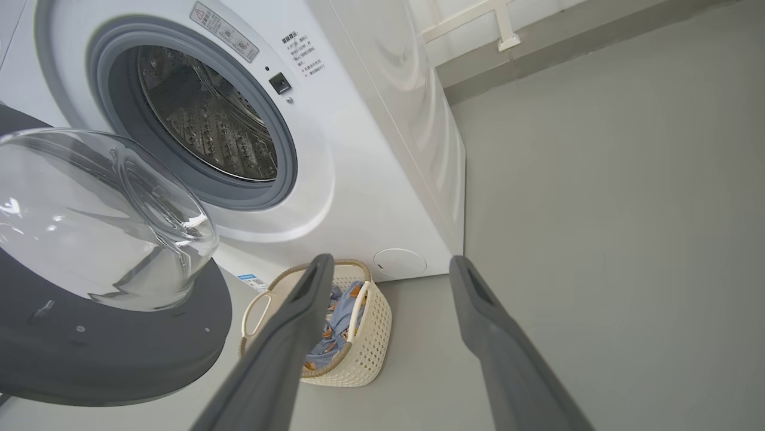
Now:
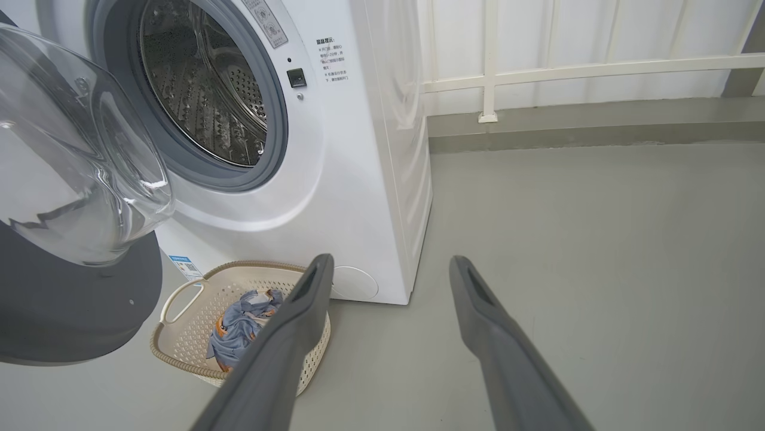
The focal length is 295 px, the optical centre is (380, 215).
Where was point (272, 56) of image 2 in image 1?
[251, 70]
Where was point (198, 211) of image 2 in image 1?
[246, 231]
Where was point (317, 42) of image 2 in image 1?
[283, 41]
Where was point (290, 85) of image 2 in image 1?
[277, 93]
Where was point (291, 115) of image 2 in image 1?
[288, 122]
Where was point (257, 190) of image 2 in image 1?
[285, 200]
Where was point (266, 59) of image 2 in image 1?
[247, 75]
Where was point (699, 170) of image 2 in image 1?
out of view
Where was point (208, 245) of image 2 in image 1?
[263, 259]
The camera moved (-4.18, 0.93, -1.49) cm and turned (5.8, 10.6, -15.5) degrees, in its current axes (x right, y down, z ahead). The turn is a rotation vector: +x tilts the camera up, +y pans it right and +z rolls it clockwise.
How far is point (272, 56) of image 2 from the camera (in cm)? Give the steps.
Match in image 1: (251, 70)
Lens distortion: small
Without the rotation = (251, 70) rotated by (-5.8, -10.6, 15.5) degrees = (232, 57)
Shift in x = 232 - 272 = -40 px
Pixels from centre = 232 - 380 = -148 px
Depth = (focal length × move right - pixels from centre × move ahead) / shift = (295 × (-4.18) - (-148) × (-1.49)) / (-40) = (-1233.1 - 220.52) / (-40) = -1453.62 / (-40) = 36.3 cm
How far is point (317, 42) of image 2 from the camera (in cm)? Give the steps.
Match in image 1: (283, 41)
Lens distortion: small
Without the rotation = (283, 41) rotated by (-5.8, -10.6, 15.5) degrees = (275, 43)
Shift in x = 275 - 317 = -42 px
Pixels from centre = 275 - 380 = -105 px
Depth = (focal length × move right - pixels from centre × move ahead) / shift = (295 × (-4.18) - (-105) × (-1.49)) / (-42) = (-1233.1 - 156.45) / (-42) = -1389.55 / (-42) = 33.1 cm
